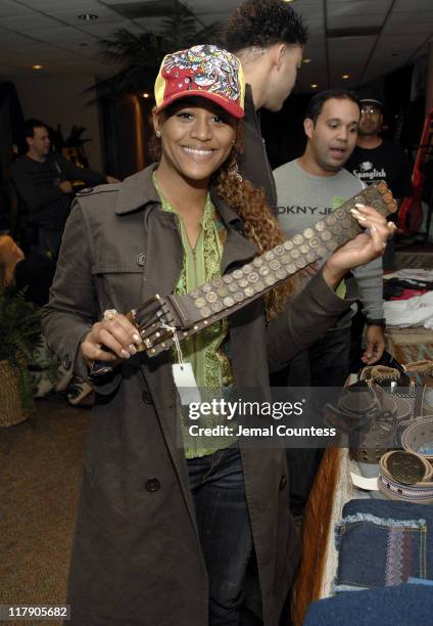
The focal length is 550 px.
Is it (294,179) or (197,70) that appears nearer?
(197,70)

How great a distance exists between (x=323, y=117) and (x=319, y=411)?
1.40 meters

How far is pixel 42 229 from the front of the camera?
16.7 feet

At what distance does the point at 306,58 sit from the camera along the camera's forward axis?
962cm

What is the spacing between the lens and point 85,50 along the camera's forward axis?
8.22 metres

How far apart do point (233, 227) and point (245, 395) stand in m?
0.39

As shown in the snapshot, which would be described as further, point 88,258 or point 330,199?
point 330,199

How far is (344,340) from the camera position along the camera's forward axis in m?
2.47

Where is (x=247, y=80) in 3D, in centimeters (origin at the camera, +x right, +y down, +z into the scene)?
(10, -75, 178)

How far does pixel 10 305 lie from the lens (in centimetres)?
336

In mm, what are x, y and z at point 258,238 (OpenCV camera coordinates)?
(99, -172, 1287)

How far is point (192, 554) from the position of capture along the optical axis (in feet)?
4.11

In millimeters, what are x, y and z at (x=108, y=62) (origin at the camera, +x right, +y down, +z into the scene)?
(-1709, -3960, 8766)

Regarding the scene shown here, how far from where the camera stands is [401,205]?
520cm

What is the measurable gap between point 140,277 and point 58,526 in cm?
181

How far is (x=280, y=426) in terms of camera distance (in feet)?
4.52

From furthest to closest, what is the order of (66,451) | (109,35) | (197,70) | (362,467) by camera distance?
(109,35) → (66,451) → (362,467) → (197,70)

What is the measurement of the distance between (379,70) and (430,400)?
37.5 feet

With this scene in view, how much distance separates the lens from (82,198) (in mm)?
1159

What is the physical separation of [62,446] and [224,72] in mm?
2640

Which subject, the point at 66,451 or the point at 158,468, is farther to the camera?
the point at 66,451

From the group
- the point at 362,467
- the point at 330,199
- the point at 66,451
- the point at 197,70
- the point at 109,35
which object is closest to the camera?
the point at 197,70

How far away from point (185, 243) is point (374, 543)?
72 centimetres
